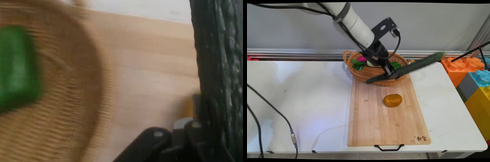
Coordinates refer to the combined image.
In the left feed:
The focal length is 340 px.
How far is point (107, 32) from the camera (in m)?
0.414
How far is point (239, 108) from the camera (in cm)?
15.2
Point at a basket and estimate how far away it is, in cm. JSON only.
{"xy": [40, 107], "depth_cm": 36.3}
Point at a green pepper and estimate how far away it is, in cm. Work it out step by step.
Location: (10, 68)
Edges: (15, 26), (15, 108)
Size in pixels = 108 - 26 = 82 px
True size: about 8.6 cm
Depth = focal length * true size / size in pixels = 340 * 8.6 / 82 = 35.7 cm
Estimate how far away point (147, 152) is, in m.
0.120
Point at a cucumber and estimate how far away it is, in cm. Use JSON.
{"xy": [222, 39], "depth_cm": 15.0}
